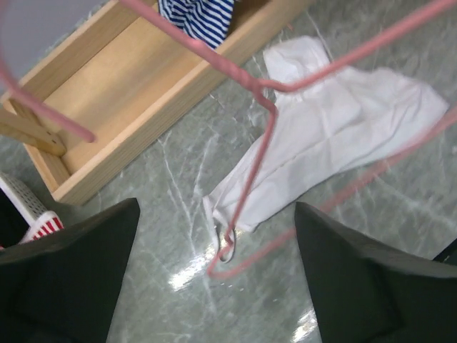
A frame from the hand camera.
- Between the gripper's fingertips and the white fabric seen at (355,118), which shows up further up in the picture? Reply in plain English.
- The white fabric seen at (355,118) is further up in the picture.
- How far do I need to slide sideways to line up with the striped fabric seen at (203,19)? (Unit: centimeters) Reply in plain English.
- Measured sideways from the fingers, the position of the striped fabric seen at (203,19) is 3.8 centimeters left.
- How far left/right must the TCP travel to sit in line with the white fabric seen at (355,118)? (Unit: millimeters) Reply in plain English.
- The arm's lateral step to align the jaws with the white fabric seen at (355,118) is 169 millimeters right.
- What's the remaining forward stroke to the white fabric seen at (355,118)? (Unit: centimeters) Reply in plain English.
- Measured along the approach axis, the fingertips are short of the white fabric seen at (355,118) by 20.5 centimeters.
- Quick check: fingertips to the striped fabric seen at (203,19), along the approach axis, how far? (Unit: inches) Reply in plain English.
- The forward distance from the fingertips along the approach axis to the striped fabric seen at (203,19) is 15.5 inches.
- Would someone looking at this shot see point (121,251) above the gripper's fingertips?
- No.
